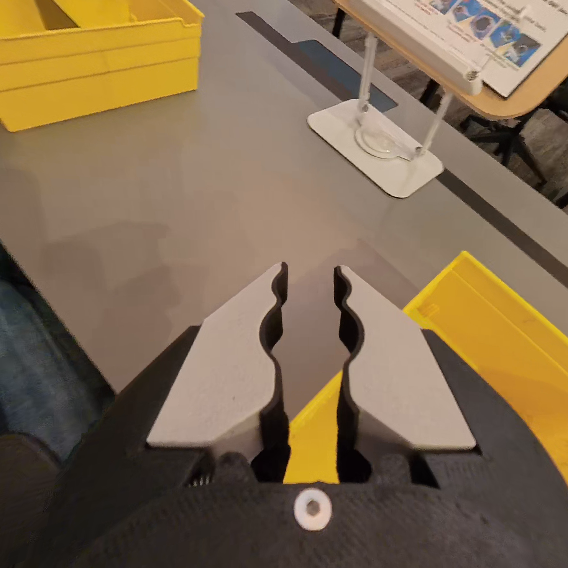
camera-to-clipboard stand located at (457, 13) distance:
373 mm.
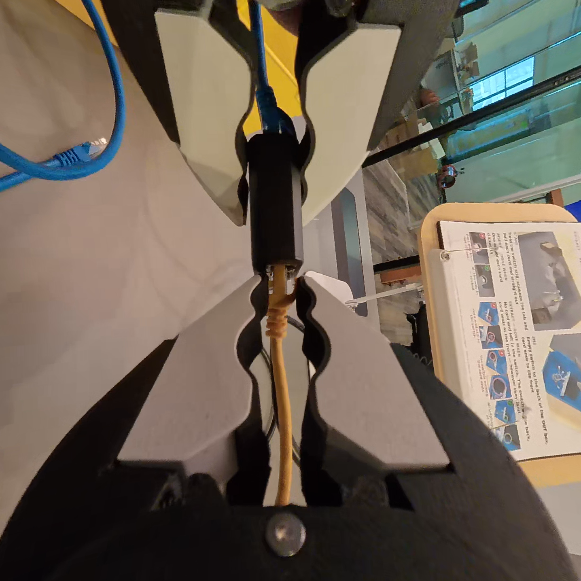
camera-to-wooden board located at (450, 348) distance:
362 mm.
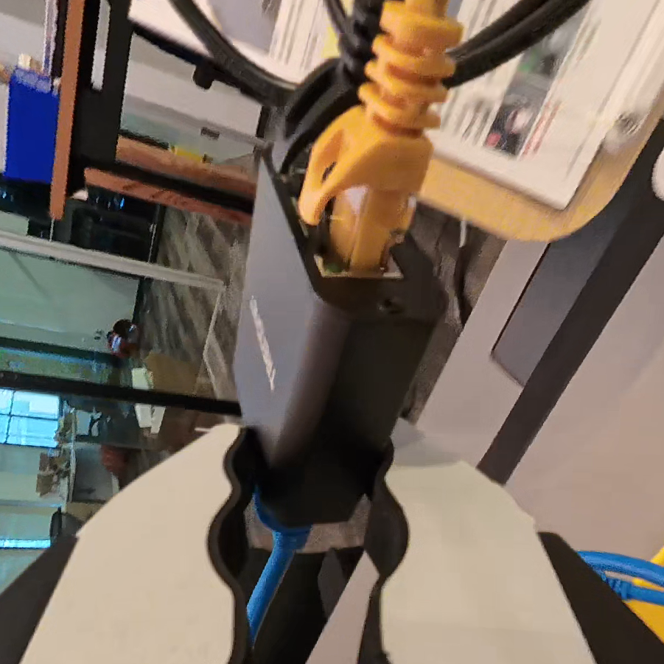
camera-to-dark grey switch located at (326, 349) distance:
93 mm.
